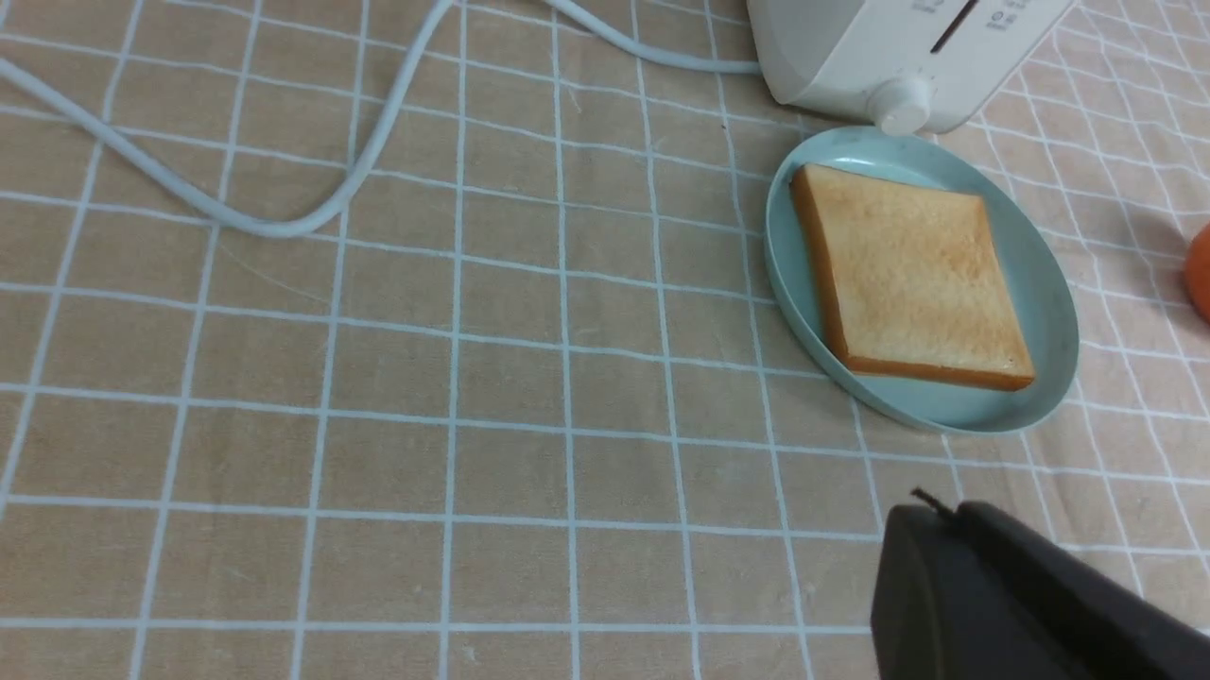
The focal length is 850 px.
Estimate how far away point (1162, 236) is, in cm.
57.1
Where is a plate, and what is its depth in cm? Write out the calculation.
Location: (1050, 312)
Opposite edges: (777, 171), (1061, 401)
Span in pixels = sqrt((1061 - 777)^2 + (401 - 171)^2) = 365 px
Actual span ≈ 18.3 cm
Depth = focal length * actual span / span in pixels = 850 * 18.3 / 365 = 42.6 cm
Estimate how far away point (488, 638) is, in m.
0.314
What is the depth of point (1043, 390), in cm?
43.5
